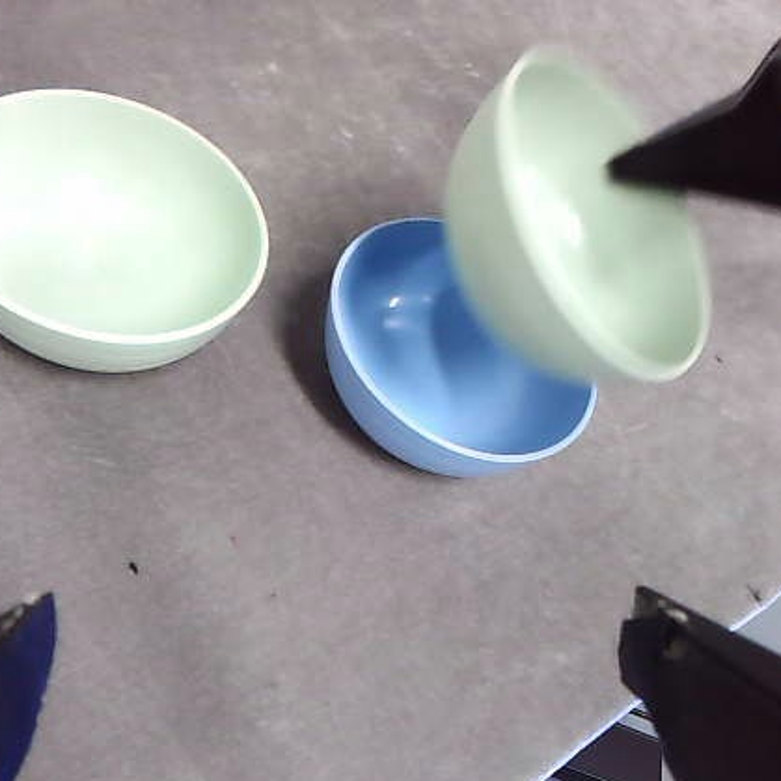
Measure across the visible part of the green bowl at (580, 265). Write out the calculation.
Physical size ≈ 12.2 cm
Opposite edges: (489, 96), (648, 379)
Size in pixels = √((648 - 489)² + (379 - 96)²) = 325 px
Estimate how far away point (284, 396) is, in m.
0.405
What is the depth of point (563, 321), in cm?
30.1
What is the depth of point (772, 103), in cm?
31.8
